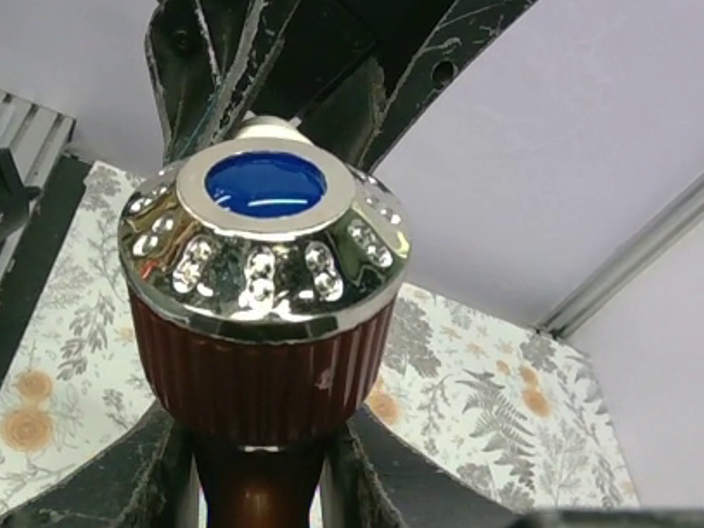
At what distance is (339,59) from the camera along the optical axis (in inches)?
9.21

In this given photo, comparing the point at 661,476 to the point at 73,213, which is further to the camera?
the point at 661,476

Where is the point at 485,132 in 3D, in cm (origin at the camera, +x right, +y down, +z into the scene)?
(15.2, -15.2, 82.3)

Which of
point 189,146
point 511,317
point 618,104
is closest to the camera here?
point 189,146

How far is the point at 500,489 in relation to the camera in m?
0.71

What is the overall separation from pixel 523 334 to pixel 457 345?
0.13m

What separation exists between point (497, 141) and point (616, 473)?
0.42m

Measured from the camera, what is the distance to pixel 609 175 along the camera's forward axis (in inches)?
34.41

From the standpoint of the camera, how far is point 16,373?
1.702 feet

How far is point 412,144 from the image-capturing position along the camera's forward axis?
2.726 feet

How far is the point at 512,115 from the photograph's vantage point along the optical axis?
81.1 cm

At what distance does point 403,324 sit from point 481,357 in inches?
4.38

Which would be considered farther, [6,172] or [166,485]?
[6,172]

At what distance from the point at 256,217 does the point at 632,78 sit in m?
0.80

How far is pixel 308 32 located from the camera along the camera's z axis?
228 mm

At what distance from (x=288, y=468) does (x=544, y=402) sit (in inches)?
31.81

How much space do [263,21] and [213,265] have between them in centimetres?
12.7

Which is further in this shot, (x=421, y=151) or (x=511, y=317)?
(x=511, y=317)

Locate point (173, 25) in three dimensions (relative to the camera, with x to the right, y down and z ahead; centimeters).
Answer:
(-5.8, -7.8, 22.0)

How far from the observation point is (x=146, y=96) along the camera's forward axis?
763 mm

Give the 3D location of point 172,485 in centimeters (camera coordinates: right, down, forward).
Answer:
(-2.5, 3.0, 8.9)

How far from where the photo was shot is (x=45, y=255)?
24.41 inches

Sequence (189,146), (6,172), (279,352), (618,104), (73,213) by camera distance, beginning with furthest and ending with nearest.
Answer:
(618,104) → (73,213) → (6,172) → (189,146) → (279,352)
